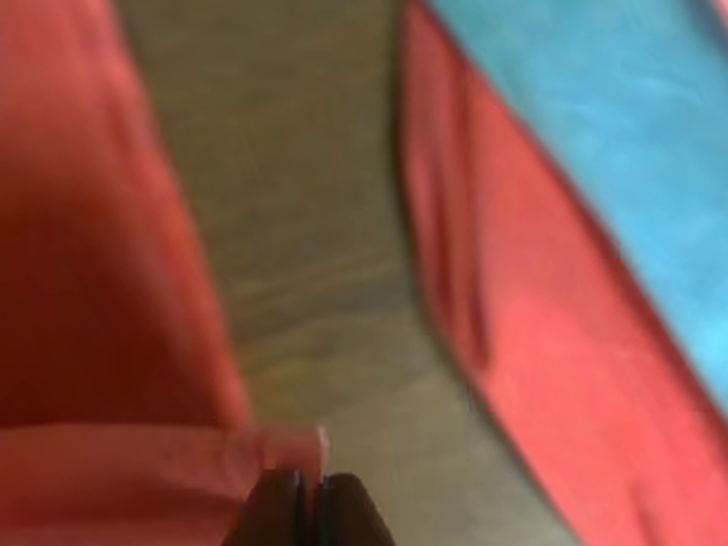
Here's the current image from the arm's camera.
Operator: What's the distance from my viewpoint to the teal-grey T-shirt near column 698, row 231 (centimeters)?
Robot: 19.4 centimeters
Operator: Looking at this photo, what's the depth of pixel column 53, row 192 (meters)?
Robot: 0.207 meters
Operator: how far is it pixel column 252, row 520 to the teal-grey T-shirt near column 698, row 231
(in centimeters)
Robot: 15.2 centimeters
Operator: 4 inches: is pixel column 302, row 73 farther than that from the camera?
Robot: Yes
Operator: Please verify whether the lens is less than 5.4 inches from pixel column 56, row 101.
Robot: No
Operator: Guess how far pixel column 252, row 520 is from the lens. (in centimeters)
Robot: 7.8 centimeters
